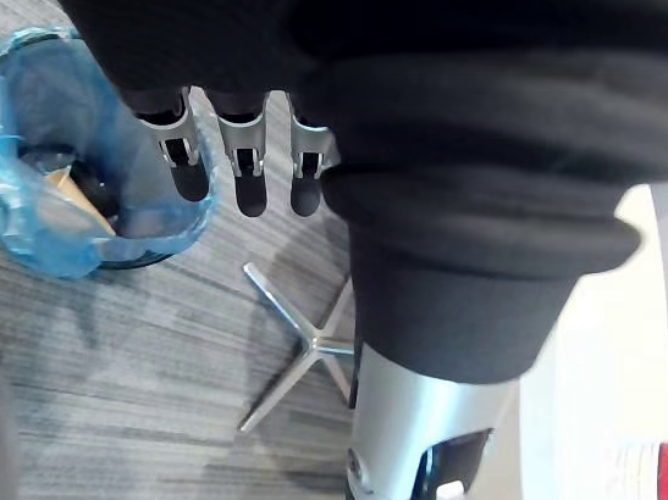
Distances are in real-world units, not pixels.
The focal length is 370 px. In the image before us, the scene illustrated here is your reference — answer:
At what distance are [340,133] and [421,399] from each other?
0.168 ft

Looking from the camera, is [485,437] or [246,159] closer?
[485,437]

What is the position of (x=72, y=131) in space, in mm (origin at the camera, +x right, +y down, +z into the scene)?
(-369, -167, 514)

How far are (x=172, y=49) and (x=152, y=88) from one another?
0.021 meters

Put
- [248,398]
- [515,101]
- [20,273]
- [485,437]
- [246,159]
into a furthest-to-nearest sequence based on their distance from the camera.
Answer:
[248,398] → [20,273] → [246,159] → [485,437] → [515,101]

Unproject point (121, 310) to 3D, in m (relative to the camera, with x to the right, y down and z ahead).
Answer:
(-0.345, 0.098, 0.582)

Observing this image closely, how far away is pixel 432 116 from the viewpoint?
0.054 meters

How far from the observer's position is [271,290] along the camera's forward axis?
0.735 metres

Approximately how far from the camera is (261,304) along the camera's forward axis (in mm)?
728

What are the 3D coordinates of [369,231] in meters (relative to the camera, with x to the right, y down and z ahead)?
(0.006, -0.003, 0.064)

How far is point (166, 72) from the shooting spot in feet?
0.261

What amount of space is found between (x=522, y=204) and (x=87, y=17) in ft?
0.268

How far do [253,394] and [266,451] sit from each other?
124mm

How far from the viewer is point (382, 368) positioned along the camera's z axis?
7.3cm

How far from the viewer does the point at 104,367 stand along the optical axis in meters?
0.559

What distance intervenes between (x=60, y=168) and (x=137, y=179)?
0.102 m

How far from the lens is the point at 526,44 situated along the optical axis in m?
0.049

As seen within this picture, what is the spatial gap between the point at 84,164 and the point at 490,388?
65.5 centimetres

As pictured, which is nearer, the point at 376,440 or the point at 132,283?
the point at 376,440

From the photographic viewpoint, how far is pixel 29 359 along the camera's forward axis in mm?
494

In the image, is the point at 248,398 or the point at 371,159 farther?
the point at 248,398

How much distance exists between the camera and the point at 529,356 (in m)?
0.069

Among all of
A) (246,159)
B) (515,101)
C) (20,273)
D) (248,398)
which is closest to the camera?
(515,101)
